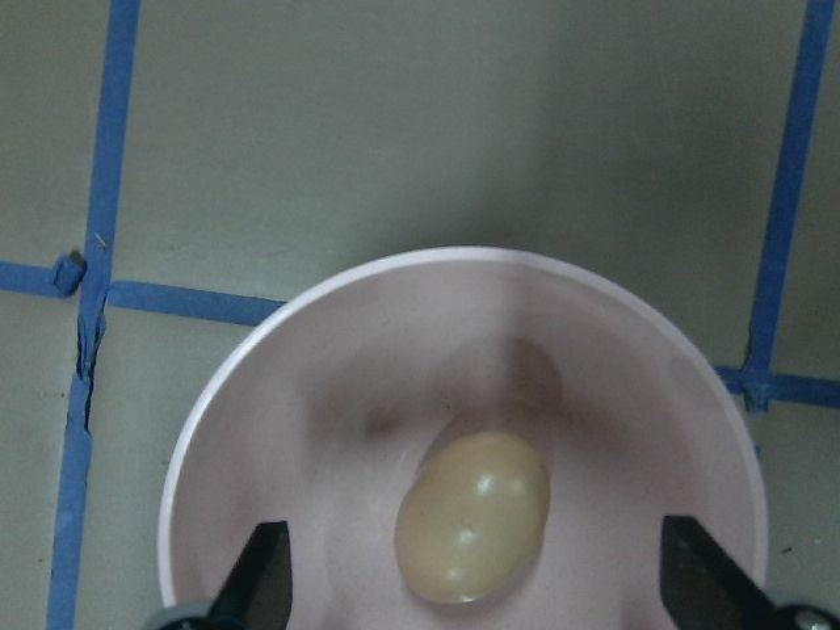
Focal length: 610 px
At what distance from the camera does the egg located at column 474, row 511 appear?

17.8 centimeters.

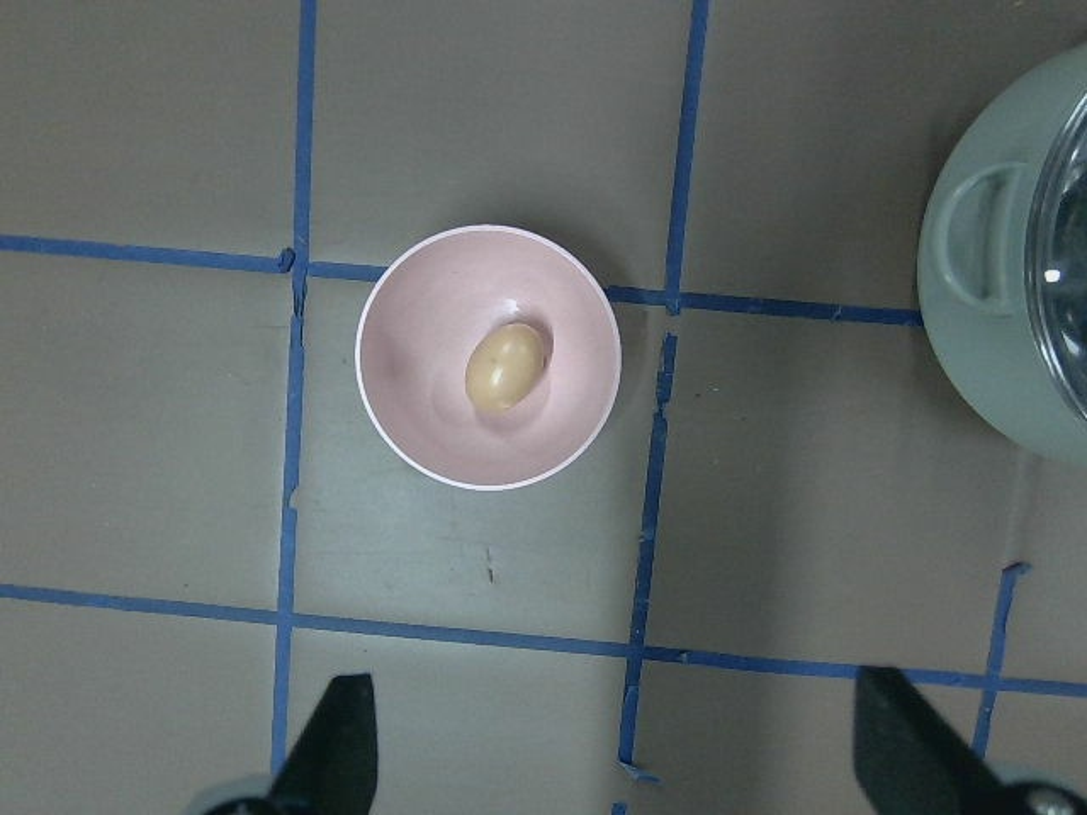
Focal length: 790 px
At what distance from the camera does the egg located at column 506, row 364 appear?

46.5 centimeters.

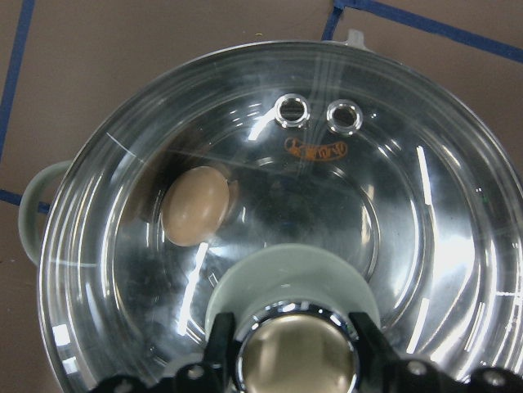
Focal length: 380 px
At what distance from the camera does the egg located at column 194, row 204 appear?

24.5 centimeters.

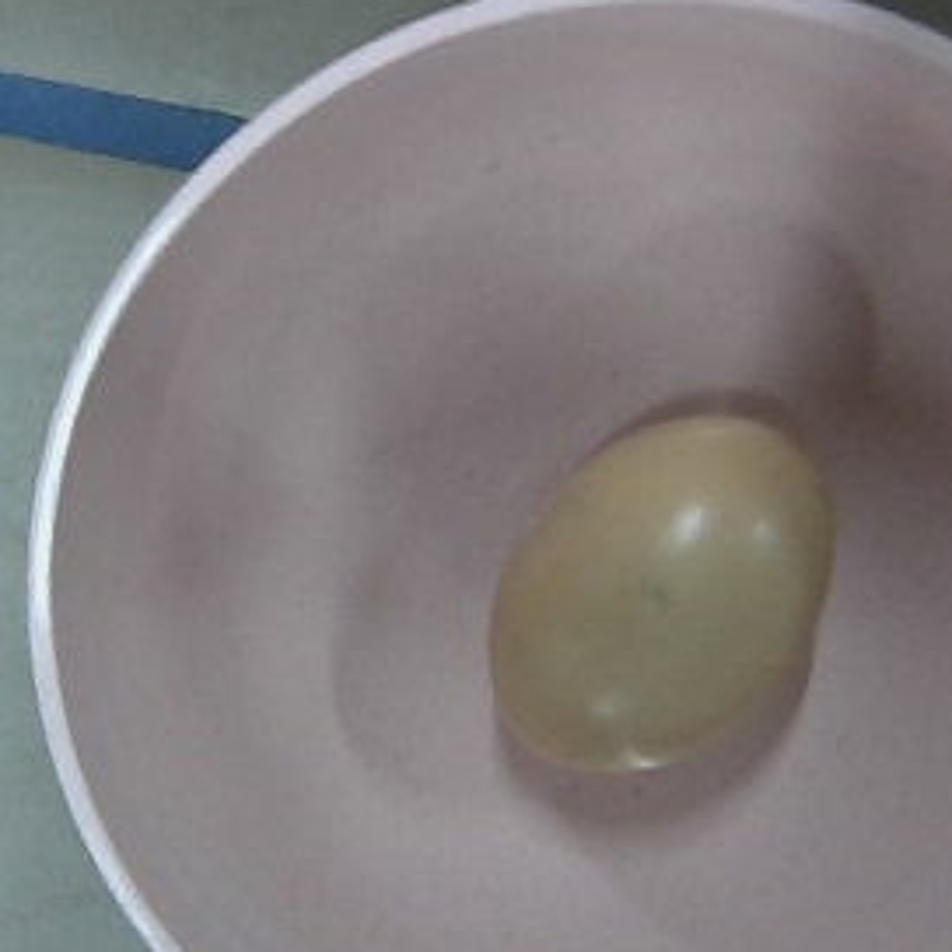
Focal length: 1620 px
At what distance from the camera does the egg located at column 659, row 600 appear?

22.1 centimeters.

